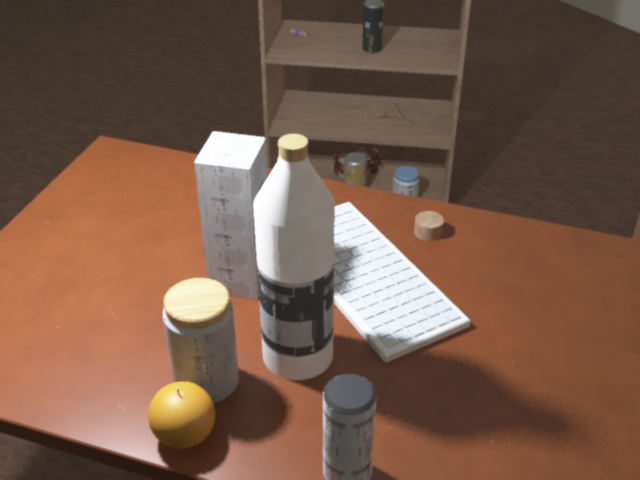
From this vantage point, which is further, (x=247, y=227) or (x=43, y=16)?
(x=43, y=16)

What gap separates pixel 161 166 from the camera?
1.415 meters

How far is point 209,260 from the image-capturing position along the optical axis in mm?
1134

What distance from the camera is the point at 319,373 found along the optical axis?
105.2cm

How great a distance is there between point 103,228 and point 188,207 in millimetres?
132

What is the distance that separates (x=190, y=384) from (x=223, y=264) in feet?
0.716

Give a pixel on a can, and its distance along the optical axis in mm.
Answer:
[348, 428], 849 mm

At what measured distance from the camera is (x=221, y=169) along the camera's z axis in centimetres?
103.8

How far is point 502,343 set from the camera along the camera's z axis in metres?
1.095

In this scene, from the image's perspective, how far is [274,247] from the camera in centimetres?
92.5

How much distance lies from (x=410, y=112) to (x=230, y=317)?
5.399 feet

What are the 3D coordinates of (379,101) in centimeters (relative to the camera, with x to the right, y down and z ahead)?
(17.6, -41.0, 255.1)

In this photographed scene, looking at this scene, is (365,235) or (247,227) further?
(365,235)

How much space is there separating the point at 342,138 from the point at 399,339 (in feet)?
4.507

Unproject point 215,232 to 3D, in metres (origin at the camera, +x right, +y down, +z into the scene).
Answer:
(-0.134, -0.010, 1.102)

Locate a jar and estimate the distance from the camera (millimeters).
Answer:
(202,336), 941 millimeters

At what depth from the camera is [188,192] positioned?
4.452ft

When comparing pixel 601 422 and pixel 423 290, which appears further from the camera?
pixel 423 290

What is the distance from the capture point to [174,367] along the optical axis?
99.0 centimetres
